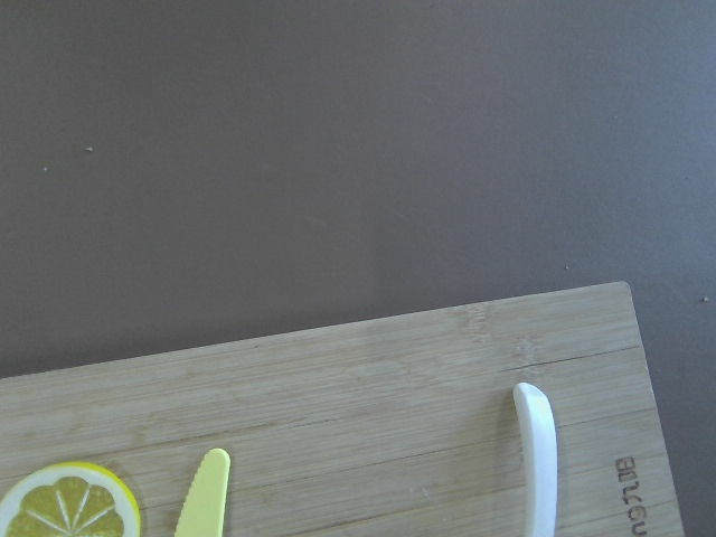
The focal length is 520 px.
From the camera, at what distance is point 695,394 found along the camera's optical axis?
0.909ft

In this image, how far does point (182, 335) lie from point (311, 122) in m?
0.12

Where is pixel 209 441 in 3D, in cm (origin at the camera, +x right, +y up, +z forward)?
(-6.4, -7.3, 22.4)

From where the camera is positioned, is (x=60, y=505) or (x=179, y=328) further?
(x=179, y=328)

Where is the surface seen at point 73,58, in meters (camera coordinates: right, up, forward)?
(-0.142, 0.106, 0.259)

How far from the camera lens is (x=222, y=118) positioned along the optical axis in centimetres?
26.5

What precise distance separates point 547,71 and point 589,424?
0.19 meters

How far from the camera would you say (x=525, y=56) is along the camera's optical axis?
295 mm

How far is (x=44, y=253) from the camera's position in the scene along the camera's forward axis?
0.24m

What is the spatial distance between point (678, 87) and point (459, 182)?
15.2cm

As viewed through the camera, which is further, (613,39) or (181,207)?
(613,39)

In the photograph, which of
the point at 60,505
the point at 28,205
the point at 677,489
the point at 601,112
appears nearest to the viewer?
the point at 60,505

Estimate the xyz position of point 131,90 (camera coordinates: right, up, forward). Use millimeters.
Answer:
(-114, 91, 260)

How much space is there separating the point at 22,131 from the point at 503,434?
27.1 centimetres

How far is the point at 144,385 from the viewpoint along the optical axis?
22.4 cm

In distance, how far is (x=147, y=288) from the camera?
0.809 feet

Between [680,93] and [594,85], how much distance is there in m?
0.06

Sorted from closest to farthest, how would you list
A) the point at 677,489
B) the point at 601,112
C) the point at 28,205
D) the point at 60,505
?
the point at 60,505
the point at 28,205
the point at 677,489
the point at 601,112

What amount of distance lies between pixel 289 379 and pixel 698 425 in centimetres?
21.8

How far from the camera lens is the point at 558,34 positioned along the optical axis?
0.30 metres

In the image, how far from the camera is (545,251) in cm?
27.9

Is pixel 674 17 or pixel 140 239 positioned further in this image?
pixel 674 17

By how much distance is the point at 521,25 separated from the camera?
0.978 ft
